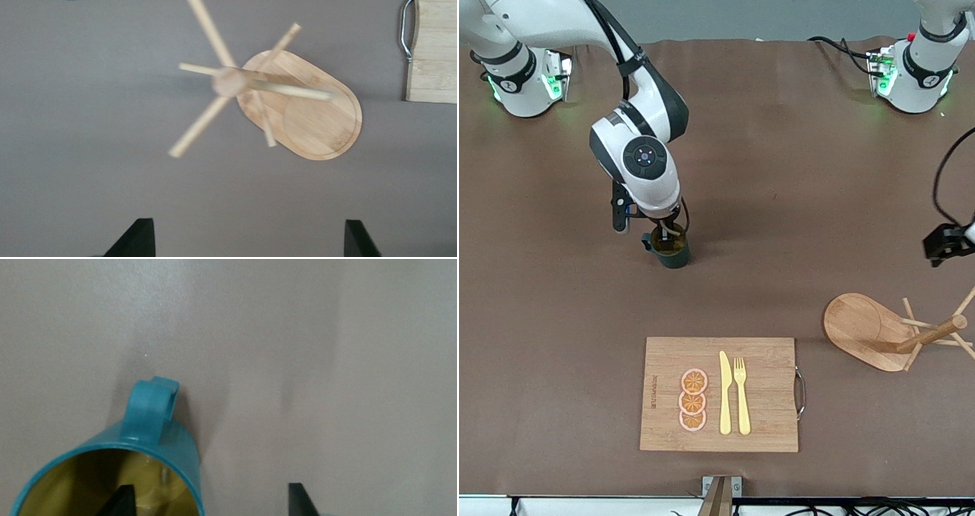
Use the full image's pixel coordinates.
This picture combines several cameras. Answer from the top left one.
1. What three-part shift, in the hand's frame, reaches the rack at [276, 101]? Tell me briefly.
About 21 millimetres right, 54 millimetres up and 374 millimetres forward.
